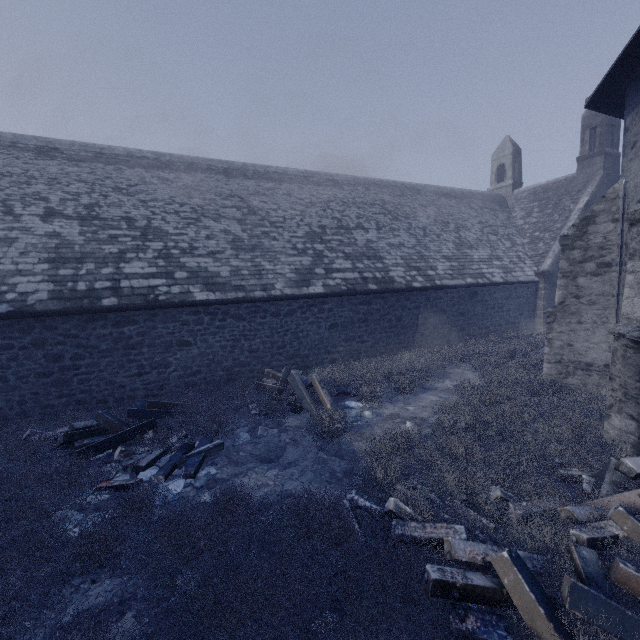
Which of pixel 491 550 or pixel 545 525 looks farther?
pixel 545 525

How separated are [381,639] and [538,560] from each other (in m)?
1.79

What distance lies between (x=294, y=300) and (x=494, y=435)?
6.50 metres

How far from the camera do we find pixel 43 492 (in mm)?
4641

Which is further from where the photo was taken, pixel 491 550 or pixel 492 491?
pixel 492 491

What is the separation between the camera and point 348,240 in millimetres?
13148

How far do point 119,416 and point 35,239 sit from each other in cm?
554

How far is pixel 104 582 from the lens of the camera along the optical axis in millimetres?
3490

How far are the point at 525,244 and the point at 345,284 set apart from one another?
13.3 meters

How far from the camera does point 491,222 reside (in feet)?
62.4

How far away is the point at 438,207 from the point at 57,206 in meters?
17.5

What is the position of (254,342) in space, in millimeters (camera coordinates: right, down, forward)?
(-1993, 684, 9734)

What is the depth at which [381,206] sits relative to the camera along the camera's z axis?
1650cm

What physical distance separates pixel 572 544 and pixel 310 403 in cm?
532

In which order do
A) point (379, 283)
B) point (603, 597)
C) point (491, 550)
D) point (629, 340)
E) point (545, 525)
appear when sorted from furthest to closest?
point (379, 283), point (629, 340), point (545, 525), point (491, 550), point (603, 597)

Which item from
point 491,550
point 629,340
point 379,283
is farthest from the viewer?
point 379,283

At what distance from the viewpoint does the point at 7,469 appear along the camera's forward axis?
17.3 ft

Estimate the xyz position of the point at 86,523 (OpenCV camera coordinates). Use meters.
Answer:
(-2.90, 2.53, 3.98)

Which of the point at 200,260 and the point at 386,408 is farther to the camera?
the point at 200,260

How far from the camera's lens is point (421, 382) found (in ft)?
31.6

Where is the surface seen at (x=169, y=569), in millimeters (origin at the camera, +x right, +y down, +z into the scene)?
(-1665, 2761, 3541)

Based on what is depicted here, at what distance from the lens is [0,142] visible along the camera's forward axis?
11.4 m

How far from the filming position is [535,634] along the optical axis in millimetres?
2457
